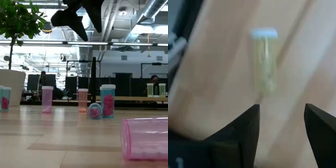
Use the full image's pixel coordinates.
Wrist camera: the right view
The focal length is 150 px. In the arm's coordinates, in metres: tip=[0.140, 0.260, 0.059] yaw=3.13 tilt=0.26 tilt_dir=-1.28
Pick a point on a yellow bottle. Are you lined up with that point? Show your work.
Yellow bottle: pixel (265, 58)
Spot straight below the gripper: (281, 93)
Gap right in the image ~ -0.018 m
Gap up in the image ~ 0.040 m
Image right, in the arm's axes = (cos(yaw), sin(yaw)) = (cos(3.13), sin(3.13)) = (-1.000, 0.012)
Image up, in the arm's axes = (-sin(yaw), cos(yaw)) = (-0.012, -1.000)
Move = gap right * image right + gap up * image up = -0.018 * (-1.000, 0.012) + 0.040 * (-0.012, -1.000) = (0.018, -0.040) m
Goal = tip + move = (0.140, 0.260) + (0.018, -0.040) = (0.158, 0.220) m
Distance to move = sqrt(0.018**2 + (-0.040)**2) = 0.044 m
Lined up (within 0.02 m)? 0.044 >= 0.02, so no
